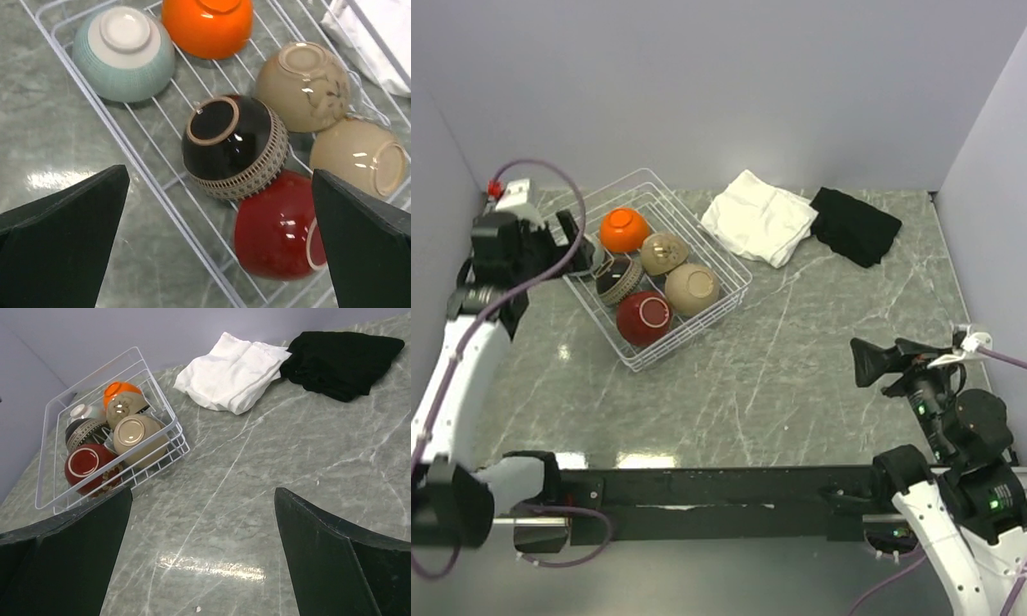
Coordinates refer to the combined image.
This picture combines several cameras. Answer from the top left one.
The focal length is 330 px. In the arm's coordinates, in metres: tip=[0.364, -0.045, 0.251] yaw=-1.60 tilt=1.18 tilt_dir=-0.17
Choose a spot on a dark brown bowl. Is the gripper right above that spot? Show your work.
Dark brown bowl: at (234, 147)
Where the gripper would land: (161, 206)
Gap right in the image ≈ 0.048 m
Gap up in the image ≈ 0.045 m
Image right, in the arm's axes = (cos(yaw), sin(yaw)) = (cos(-1.60), sin(-1.60)) = (-0.029, -1.000)
Image up, in the arm's axes = (-sin(yaw), cos(yaw)) = (1.000, -0.029)
Move = gap right · image right + gap up · image up = 0.048 · (-0.029, -1.000) + 0.045 · (1.000, -0.029) = (0.044, -0.049) m
Goal = tip + move = (0.364, -0.045) + (0.044, -0.049) = (0.408, -0.094) m
Length of the move = √(0.044² + (-0.049)²) = 0.066 m
Lined up (within 0.02 m)? 0.066 ≥ 0.02, so no
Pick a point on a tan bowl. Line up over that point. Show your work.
Tan bowl: at (303, 84)
Where the gripper would land: (161, 206)
Gap right in the image ≈ 0.121 m
Gap up in the image ≈ 0.117 m
Image right, in the arm's axes = (cos(yaw), sin(yaw)) = (cos(-1.60), sin(-1.60)) = (-0.029, -1.000)
Image up, in the arm's axes = (-sin(yaw), cos(yaw)) = (1.000, -0.029)
Move = gap right · image right + gap up · image up = 0.121 · (-0.029, -1.000) + 0.117 · (1.000, -0.029) = (0.113, -0.124) m
Goal = tip + move = (0.364, -0.045) + (0.113, -0.124) = (0.477, -0.169) m
Length of the move = √(0.113² + (-0.124)²) = 0.168 m
Lined up to begin with (within 0.02 m)? 0.168 ≥ 0.02, so no
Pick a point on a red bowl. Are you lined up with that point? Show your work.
Red bowl: at (278, 230)
Where the gripper would land: (161, 206)
Gap right in the image ≈ 0.092 m
Gap up in the image ≈ -0.024 m
Image right, in the arm's axes = (cos(yaw), sin(yaw)) = (cos(-1.60), sin(-1.60)) = (-0.029, -1.000)
Image up, in the arm's axes = (-sin(yaw), cos(yaw)) = (1.000, -0.029)
Move = gap right · image right + gap up · image up = 0.092 · (-0.029, -1.000) + (-0.024) · (1.000, -0.029) = (-0.027, -0.091) m
Goal = tip + move = (0.364, -0.045) + (-0.027, -0.091) = (0.337, -0.136) m
Length of the move = √((-0.027)² + (-0.091)²) = 0.095 m
Lined up (within 0.02 m)? 0.095 ≥ 0.02, so no
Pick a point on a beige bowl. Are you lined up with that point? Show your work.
Beige bowl: at (357, 156)
Where the gripper would land: (161, 206)
Gap right in the image ≈ 0.183 m
Gap up in the image ≈ 0.049 m
Image right, in the arm's axes = (cos(yaw), sin(yaw)) = (cos(-1.60), sin(-1.60)) = (-0.029, -1.000)
Image up, in the arm's axes = (-sin(yaw), cos(yaw)) = (1.000, -0.029)
Move = gap right · image right + gap up · image up = 0.183 · (-0.029, -1.000) + 0.049 · (1.000, -0.029) = (0.044, -0.184) m
Goal = tip + move = (0.364, -0.045) + (0.044, -0.184) = (0.408, -0.229) m
Length of the move = √(0.044² + (-0.184)²) = 0.189 m
Lined up (within 0.02 m)? 0.189 ≥ 0.02, so no
